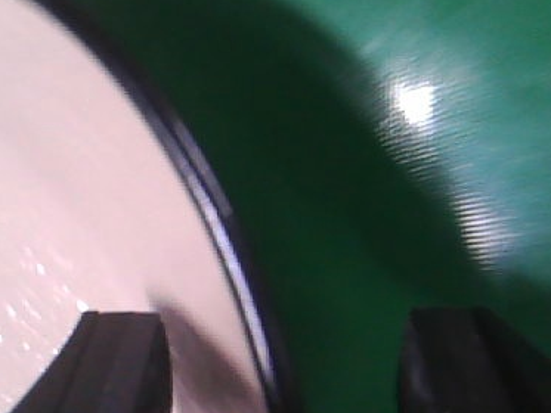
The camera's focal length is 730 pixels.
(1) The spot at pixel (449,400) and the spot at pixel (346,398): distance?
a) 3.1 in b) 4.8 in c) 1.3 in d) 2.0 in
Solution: a
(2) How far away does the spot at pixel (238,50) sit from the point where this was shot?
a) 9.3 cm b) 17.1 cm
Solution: b
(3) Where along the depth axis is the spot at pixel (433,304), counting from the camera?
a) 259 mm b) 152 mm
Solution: b
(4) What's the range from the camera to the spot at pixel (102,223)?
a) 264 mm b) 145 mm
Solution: b
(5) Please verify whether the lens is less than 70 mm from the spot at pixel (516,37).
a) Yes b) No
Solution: b
